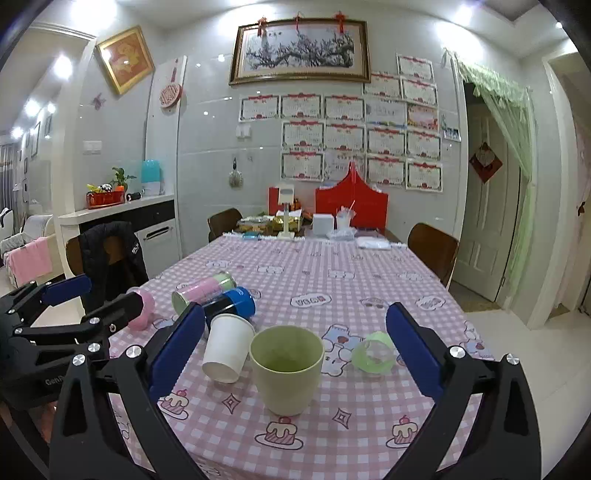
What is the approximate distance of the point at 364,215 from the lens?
4.067 feet

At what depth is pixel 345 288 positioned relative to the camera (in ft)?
1.885

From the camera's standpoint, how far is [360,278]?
2.068 ft

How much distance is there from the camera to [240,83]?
130.9 centimetres

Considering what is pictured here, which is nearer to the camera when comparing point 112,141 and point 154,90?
point 112,141

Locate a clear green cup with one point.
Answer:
(372,355)

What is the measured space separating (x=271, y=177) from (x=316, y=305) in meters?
1.149

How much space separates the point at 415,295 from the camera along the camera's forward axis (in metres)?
0.519

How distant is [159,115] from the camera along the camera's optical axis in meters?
1.422

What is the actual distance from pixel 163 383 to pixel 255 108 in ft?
5.337

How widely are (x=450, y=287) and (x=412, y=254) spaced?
177.1 cm

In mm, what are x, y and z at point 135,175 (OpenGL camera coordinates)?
(-1279, 527, -1461)

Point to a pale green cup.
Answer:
[286,369]

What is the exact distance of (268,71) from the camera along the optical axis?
125.6cm

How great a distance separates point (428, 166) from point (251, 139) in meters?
1.210

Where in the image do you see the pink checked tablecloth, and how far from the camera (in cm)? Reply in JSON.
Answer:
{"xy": [332, 281], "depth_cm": 61.5}

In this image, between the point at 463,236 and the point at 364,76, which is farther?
the point at 463,236

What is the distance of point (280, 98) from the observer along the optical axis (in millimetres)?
1317

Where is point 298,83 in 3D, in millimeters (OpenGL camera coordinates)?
(31, 1058, -1268)

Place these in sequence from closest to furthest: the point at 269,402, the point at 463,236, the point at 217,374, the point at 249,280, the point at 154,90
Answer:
the point at 269,402 < the point at 217,374 < the point at 249,280 < the point at 154,90 < the point at 463,236
